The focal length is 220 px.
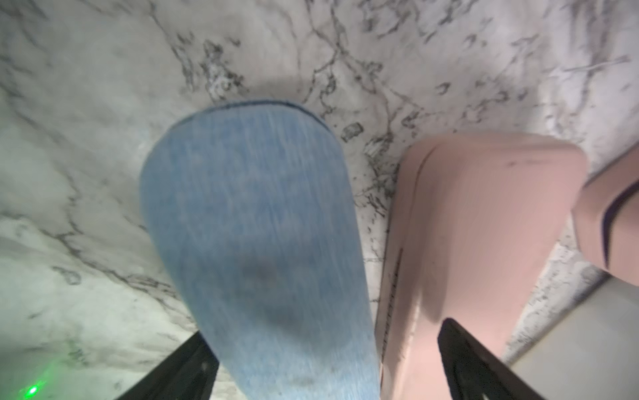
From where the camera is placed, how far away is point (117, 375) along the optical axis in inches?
4.34

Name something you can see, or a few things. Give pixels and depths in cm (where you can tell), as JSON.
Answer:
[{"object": "blue case", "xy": [249, 215]}, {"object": "table", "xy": [86, 138], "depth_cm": 7.1}, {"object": "pink case", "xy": [477, 225], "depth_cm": 8.0}]

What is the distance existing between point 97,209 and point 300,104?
0.263ft

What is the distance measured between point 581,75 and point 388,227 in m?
0.107

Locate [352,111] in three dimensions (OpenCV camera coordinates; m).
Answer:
(0.010, -0.033, 0.085)

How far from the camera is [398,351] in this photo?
11.0cm

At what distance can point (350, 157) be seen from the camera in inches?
3.64

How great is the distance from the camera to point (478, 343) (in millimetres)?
76

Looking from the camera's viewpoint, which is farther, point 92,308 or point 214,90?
point 92,308

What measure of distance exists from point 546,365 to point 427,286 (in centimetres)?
19.5

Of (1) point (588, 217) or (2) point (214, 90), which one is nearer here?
(2) point (214, 90)

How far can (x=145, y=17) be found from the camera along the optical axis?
0.207 ft

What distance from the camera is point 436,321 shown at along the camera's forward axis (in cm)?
9.8

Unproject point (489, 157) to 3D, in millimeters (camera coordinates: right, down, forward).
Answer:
(53, -14, 72)

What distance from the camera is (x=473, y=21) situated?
0.082 meters

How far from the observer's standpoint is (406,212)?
9.4 centimetres

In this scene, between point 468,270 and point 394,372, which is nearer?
point 468,270
